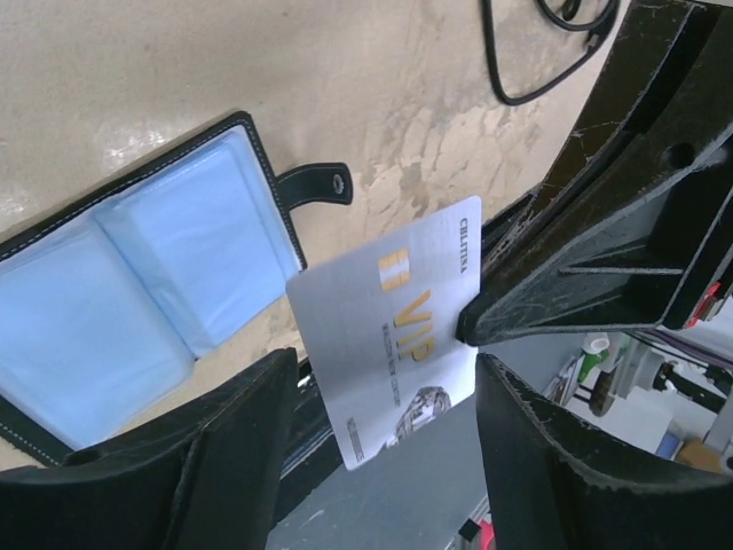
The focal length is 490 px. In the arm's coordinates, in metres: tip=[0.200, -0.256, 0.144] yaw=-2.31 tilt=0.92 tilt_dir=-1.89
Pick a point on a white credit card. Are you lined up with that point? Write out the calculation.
White credit card: at (380, 300)
Where the gripper would land if lowered straight down: (384, 360)
Offset right in the picture ≈ -0.009 m
Offset up in the picture ≈ 0.027 m
Picture right, in the arm's axes = (cos(yaw), sin(yaw)) = (cos(-2.31), sin(-2.31)) = (-0.674, -0.739)
Picture up, in the arm's axes = (-sin(yaw), cos(yaw)) = (0.739, -0.674)
Move = offset right * picture right + offset up * picture up = -0.009 * (-0.674, -0.739) + 0.027 * (0.739, -0.674) = (0.026, -0.012) m
New position = tip + move = (0.200, -0.256) + (0.026, -0.012) = (0.226, -0.268) m
Distance to move = sqrt(0.026^2 + (-0.012)^2) = 0.029 m
Lined up (within 0.02 m)? 0.029 >= 0.02, so no
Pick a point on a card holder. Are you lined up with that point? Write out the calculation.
Card holder: at (70, 323)
Where the gripper would land if lowered straight down: (384, 360)
Offset right in the picture ≈ -0.047 m
Offset up in the picture ≈ -0.021 m (as if seen from straight overhead; perspective puts the point's pixel above the landing spot)
Picture right, in the arm's axes = (cos(yaw), sin(yaw)) = (cos(-2.31), sin(-2.31)) = (-0.674, -0.739)
Picture up, in the arm's axes = (-sin(yaw), cos(yaw)) = (0.739, -0.674)
Move = offset right * picture right + offset up * picture up = -0.047 * (-0.674, -0.739) + (-0.021) * (0.739, -0.674) = (0.016, 0.049) m
New position = tip + move = (0.200, -0.256) + (0.016, 0.049) = (0.216, -0.207) m
Distance to move = sqrt(0.016^2 + 0.049^2) = 0.052 m
Lined up (within 0.02 m)? 0.052 >= 0.02, so no
